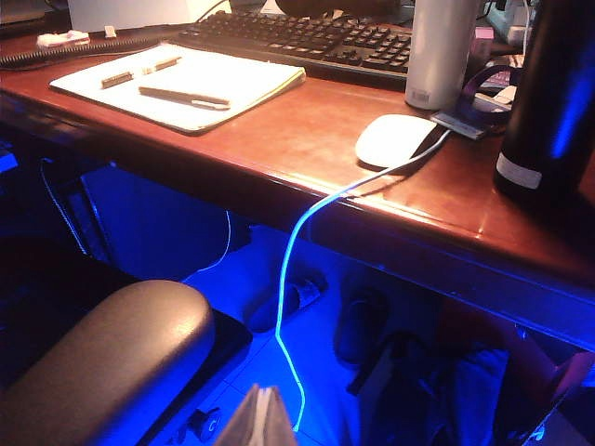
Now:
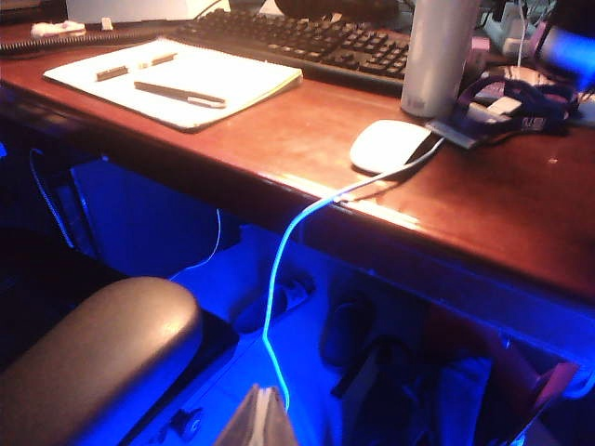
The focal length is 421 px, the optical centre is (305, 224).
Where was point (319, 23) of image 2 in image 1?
[320, 21]
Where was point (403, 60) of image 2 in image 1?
[406, 54]
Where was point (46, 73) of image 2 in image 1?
[52, 83]
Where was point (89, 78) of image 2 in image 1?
[95, 86]
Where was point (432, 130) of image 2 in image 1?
[438, 122]
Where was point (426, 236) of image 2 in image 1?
[433, 228]
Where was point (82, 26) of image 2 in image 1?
[86, 35]
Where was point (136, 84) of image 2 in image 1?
[140, 89]
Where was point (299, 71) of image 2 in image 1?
[302, 69]
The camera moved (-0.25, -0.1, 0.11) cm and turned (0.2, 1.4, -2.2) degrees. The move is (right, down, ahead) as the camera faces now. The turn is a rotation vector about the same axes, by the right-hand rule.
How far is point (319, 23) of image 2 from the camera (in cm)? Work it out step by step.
Same point in image 1: (320, 21)
Lens distortion: small
Corrected for the turn = (320, 21) rotated by (-0.2, -1.4, 2.2) degrees = (317, 23)
Disparity in x = 317 - 319 = -2 px, too small to triangulate
Estimated depth ~ 70.4 cm
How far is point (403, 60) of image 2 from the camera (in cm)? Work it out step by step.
Same point in image 1: (406, 54)
Lens distortion: small
Corrected for the turn = (406, 54) rotated by (-0.2, -1.4, 2.2) degrees = (401, 60)
Disparity in x = 401 - 403 = -2 px, too small to triangulate
Estimated depth ~ 58.6 cm
